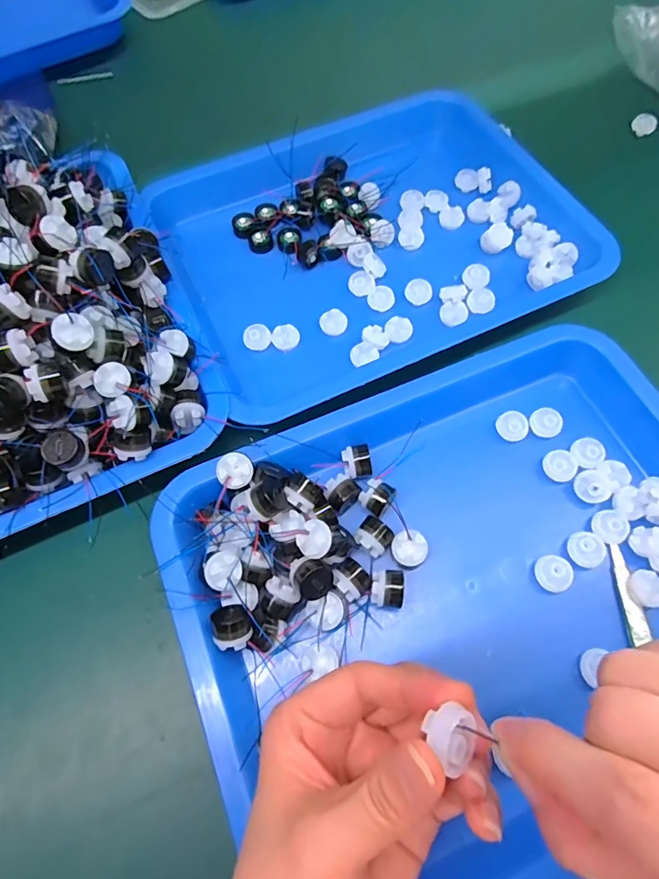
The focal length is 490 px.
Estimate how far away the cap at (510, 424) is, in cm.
33.5
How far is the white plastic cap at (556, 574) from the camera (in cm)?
29.4
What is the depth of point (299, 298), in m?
0.386
